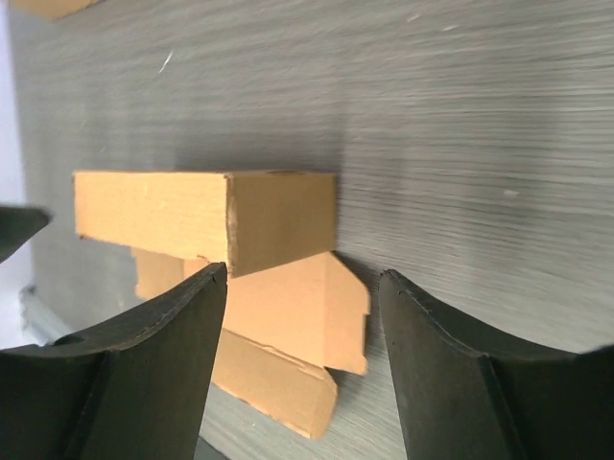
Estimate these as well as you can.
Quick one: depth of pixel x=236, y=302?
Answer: 0.324 m
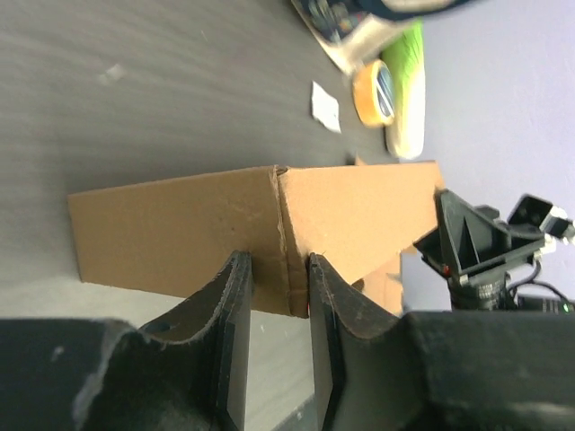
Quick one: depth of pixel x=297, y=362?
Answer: 0.455 m
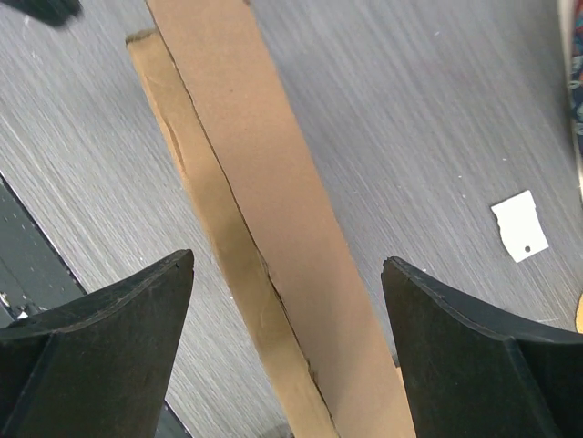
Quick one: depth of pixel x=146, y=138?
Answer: 0.332 m
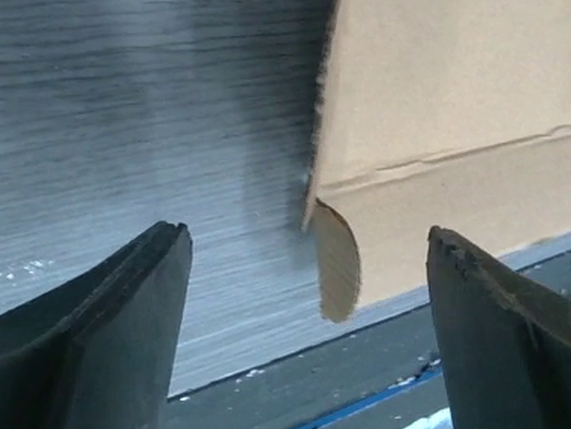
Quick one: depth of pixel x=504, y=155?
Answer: 0.235 m
